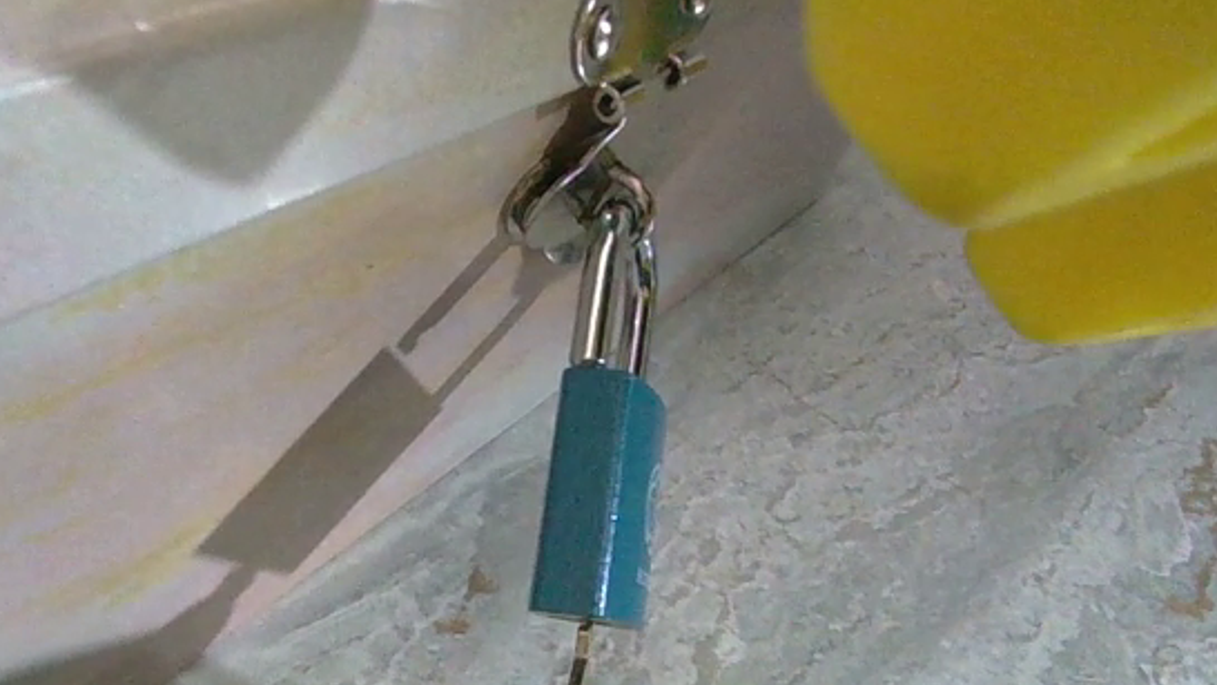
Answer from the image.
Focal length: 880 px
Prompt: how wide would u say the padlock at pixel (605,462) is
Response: 1.2 cm.

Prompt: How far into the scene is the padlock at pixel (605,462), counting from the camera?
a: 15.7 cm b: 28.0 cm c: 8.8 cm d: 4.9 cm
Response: c

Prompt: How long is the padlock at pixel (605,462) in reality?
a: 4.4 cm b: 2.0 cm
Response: a

